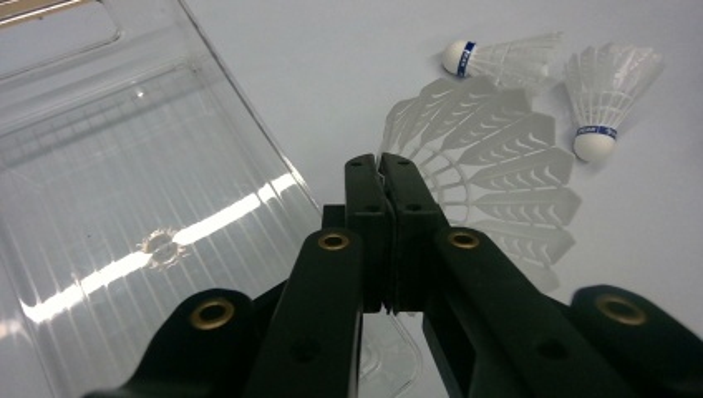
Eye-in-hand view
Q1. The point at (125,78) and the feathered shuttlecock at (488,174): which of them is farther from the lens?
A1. point at (125,78)

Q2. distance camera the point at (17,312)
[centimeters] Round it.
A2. 20

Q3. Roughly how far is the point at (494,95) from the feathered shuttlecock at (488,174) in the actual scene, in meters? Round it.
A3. 0.03

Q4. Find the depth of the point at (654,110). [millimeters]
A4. 317

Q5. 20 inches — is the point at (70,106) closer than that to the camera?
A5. yes

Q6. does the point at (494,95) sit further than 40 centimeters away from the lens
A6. no

